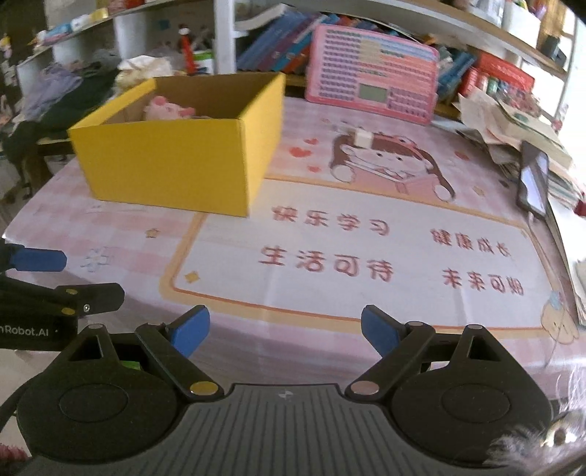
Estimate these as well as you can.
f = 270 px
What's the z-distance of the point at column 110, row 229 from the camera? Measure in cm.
~29.6 centimeters.

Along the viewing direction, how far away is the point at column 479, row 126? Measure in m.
~0.434 meters.

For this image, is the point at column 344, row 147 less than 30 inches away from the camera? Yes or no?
Yes.

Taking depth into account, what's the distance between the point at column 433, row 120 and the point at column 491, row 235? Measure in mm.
~428 millimeters.

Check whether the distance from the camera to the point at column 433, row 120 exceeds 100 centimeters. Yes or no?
No.

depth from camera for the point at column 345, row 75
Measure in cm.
~55.7 centimeters.

